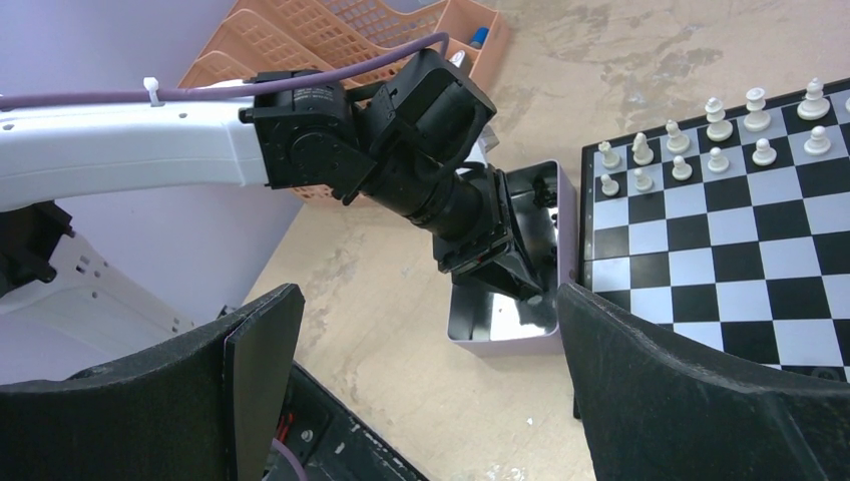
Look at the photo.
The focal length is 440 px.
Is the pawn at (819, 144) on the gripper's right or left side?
For the pawn at (819, 144), it's right.
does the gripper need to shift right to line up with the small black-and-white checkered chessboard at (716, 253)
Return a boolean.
true
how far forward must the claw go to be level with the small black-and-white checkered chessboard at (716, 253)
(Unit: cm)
13.1 centimetres forward.
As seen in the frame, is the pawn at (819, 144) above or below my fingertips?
The pawn at (819, 144) appears above the fingertips in the frame.
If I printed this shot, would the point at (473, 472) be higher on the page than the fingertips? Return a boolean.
False.
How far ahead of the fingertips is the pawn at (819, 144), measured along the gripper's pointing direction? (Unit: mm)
Approx. 187 millimetres.
